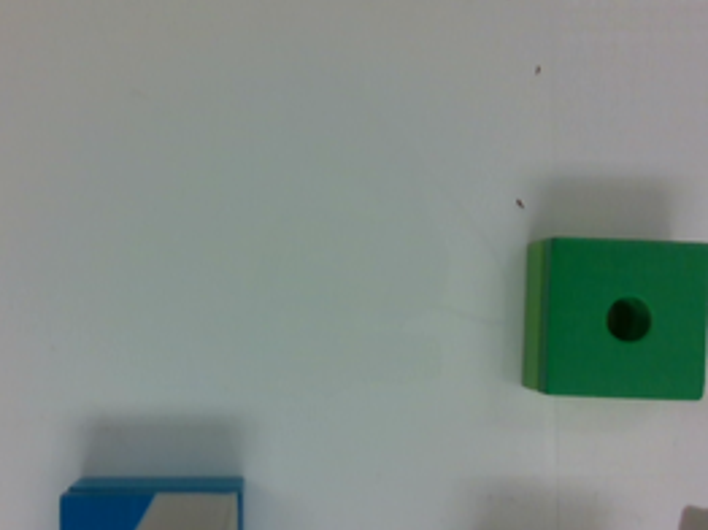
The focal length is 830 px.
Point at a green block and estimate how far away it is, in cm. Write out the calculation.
Pixel: (617, 309)
Endpoints: (612, 396), (618, 242)
Apparent size = sqrt((618 - 612)^2 + (396 - 242)^2) = 154 px
Physical size ≈ 5.8 cm
Depth = focal length * physical size / apparent size = 830 * 5.8 / 154 = 31.3 cm
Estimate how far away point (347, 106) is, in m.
0.339
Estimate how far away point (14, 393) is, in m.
0.340
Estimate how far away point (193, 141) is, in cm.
33.9
